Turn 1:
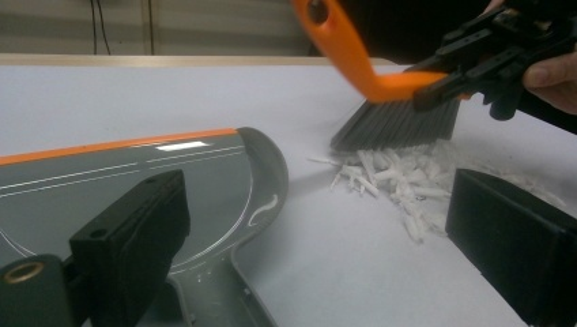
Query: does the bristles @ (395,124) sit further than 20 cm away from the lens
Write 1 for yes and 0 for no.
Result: 1
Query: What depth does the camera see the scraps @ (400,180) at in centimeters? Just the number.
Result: 27.5
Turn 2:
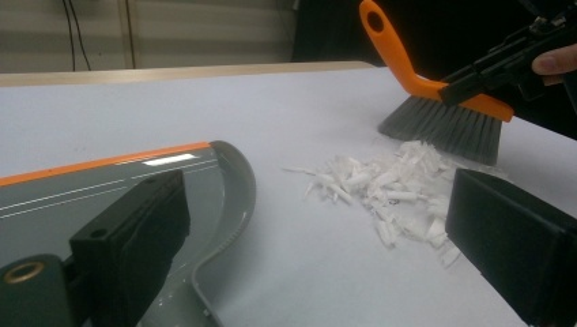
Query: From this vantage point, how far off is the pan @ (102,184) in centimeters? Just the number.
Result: 21.3
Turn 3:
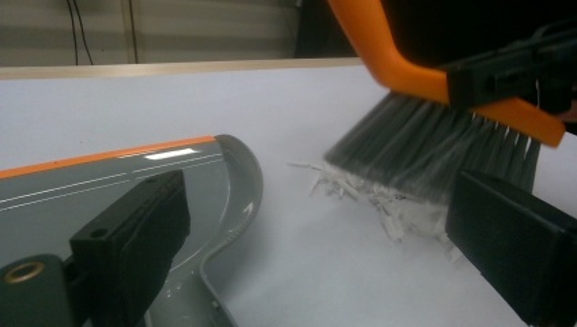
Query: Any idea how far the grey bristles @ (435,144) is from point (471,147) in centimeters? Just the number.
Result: 2.1
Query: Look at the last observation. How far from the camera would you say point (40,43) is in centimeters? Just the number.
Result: 109.2
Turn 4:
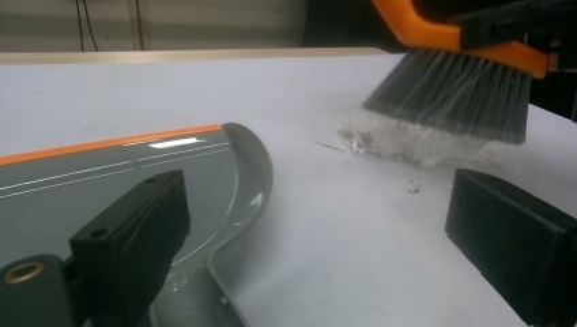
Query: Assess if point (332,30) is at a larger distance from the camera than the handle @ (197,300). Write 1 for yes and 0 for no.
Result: 1
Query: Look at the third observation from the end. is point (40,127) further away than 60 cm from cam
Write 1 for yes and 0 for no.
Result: 0
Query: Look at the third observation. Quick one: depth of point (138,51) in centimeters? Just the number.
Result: 134.3
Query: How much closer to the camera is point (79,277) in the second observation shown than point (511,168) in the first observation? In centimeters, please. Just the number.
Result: 28.8
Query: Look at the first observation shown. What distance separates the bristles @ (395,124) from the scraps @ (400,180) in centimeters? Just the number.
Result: 5.8
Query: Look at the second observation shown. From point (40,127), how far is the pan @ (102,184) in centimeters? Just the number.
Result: 11.0
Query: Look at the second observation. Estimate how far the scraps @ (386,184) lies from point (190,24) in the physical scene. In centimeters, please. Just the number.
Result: 143.1
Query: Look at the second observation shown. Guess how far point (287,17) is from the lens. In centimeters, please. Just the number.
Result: 166.8
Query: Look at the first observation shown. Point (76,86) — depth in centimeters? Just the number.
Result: 29.1
